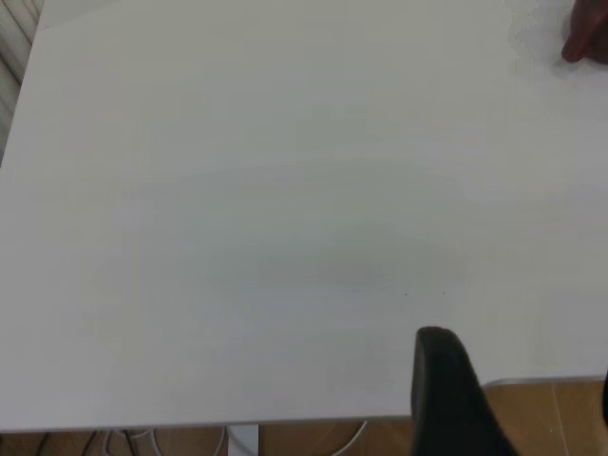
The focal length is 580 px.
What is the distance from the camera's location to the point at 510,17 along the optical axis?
62.7 centimetres

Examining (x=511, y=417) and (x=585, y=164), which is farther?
(x=511, y=417)

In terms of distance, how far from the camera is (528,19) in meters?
0.623

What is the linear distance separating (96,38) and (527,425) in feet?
3.666

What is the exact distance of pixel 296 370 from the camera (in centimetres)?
48.3

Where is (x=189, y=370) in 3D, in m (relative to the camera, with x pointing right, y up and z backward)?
(-0.102, -0.114, -0.491)

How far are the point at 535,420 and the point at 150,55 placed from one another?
1081 millimetres

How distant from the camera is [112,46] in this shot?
2.158 feet

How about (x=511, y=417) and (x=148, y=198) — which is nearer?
(x=148, y=198)

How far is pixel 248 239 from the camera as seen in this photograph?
1.768 ft

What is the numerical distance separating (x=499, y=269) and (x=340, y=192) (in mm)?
159

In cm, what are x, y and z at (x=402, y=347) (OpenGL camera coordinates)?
(7.6, -9.3, -48.4)

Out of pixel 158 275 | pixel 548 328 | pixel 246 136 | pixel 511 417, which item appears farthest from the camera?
pixel 511 417

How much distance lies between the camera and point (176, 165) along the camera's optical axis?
581mm

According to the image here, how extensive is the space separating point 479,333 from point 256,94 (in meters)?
0.328

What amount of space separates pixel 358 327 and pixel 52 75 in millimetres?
439

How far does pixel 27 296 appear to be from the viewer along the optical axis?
1.750ft

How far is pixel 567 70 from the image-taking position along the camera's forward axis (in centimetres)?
59.0

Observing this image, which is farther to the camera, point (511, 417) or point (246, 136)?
point (511, 417)

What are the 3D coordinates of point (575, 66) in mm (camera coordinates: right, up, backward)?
(266, 170, -591)

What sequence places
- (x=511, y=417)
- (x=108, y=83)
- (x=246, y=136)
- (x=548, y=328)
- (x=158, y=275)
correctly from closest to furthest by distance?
(x=548, y=328)
(x=158, y=275)
(x=246, y=136)
(x=108, y=83)
(x=511, y=417)

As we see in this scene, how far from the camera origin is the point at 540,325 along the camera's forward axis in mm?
482

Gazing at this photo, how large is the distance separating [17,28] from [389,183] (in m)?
0.454
